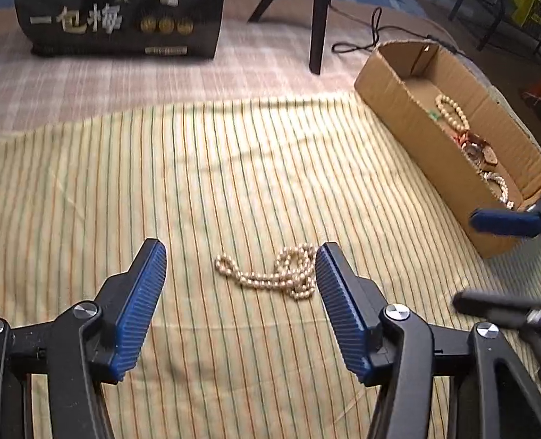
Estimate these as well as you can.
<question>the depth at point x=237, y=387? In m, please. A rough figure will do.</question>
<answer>0.20m.</answer>
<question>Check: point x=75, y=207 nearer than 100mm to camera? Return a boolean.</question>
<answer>False</answer>
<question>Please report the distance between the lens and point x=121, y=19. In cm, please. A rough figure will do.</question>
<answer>26cm.</answer>
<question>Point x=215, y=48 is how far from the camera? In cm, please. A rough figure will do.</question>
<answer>32cm.</answer>
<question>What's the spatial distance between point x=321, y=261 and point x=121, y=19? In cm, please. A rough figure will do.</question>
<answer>31cm.</answer>
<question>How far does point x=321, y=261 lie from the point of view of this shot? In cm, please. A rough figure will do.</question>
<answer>12cm.</answer>
